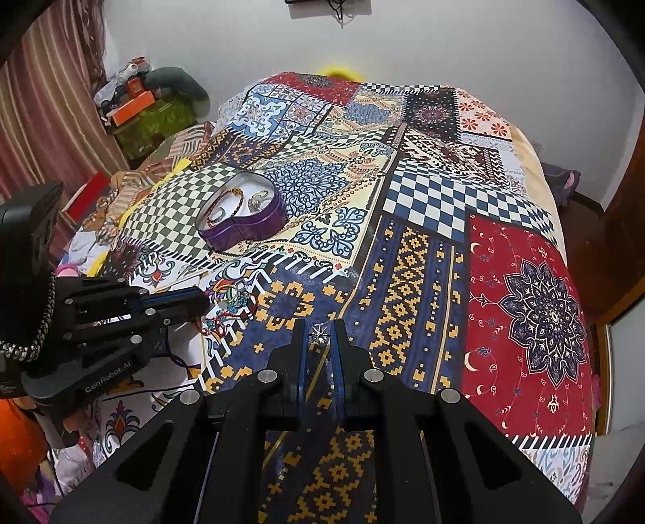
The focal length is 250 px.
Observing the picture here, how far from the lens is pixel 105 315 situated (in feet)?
0.42

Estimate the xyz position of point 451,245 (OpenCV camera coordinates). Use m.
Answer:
(0.122, -0.019, 0.198)

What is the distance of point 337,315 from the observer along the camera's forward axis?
0.511 feet

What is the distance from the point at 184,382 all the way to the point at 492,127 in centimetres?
67.9

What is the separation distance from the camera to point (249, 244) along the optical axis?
0.844 feet

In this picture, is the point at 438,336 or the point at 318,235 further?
the point at 318,235

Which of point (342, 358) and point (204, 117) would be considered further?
point (204, 117)

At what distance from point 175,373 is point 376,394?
140 millimetres

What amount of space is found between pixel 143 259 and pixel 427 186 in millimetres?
349

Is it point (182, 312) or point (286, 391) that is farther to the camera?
point (182, 312)

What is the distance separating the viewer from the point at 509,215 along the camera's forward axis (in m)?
0.21

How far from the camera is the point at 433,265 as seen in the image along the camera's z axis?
188mm

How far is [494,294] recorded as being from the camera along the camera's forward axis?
0.534 feet

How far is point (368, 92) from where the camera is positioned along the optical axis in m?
0.58

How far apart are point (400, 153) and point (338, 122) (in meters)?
0.26

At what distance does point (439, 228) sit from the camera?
8.12 inches

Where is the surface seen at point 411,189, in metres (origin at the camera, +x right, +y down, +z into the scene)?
(0.097, -0.077, 0.226)

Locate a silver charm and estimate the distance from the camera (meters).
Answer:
(318, 334), 0.149 meters
